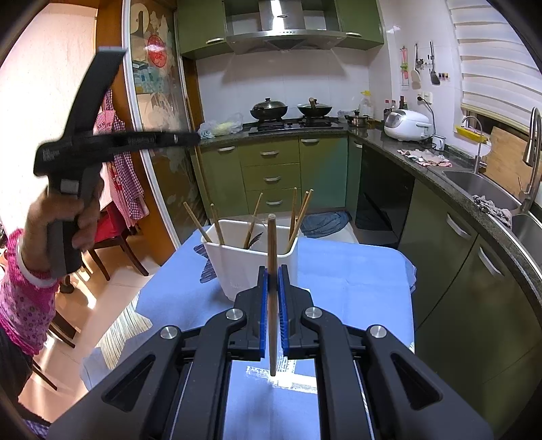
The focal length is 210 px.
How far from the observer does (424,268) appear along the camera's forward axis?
685 mm

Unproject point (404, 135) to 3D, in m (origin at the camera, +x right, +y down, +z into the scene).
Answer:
(0.859, -0.558, 1.027)

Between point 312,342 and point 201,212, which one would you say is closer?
point 312,342

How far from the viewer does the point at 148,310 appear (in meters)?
0.379

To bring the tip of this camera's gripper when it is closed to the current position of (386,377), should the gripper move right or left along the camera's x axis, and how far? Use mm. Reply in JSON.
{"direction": "right", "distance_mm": 34}

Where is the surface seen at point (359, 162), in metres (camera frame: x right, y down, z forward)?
(0.636, -0.424, 1.321)

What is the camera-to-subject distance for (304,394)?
0.746ft

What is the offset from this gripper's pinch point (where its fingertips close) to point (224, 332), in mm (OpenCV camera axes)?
(-17, 3, -62)

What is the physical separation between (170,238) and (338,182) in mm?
1403

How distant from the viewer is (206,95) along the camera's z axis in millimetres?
1744

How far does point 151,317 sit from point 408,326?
1.691ft

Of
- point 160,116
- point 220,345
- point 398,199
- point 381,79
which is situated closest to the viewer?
point 220,345

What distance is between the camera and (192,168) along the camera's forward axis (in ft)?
5.392

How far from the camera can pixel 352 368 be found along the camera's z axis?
0.048 m

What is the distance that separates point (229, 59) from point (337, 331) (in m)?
2.241

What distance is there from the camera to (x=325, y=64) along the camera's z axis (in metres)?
1.560

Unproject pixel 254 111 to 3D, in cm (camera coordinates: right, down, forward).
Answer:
(-11.9, -92.4, 153.9)

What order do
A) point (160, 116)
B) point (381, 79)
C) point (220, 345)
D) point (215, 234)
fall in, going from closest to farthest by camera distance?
point (220, 345), point (215, 234), point (160, 116), point (381, 79)

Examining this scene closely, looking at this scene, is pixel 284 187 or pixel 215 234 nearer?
pixel 215 234

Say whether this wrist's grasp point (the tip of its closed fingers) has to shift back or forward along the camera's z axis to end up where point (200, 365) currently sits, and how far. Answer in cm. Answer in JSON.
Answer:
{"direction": "back", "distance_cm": 7.9}

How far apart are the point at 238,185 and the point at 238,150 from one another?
0.314 metres

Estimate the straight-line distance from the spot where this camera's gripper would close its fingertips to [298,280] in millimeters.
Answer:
313

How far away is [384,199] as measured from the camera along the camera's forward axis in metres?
1.036

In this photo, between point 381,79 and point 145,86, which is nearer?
point 145,86

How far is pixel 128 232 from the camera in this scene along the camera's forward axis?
131.0cm

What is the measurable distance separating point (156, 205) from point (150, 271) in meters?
0.666

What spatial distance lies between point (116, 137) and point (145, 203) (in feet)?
4.225
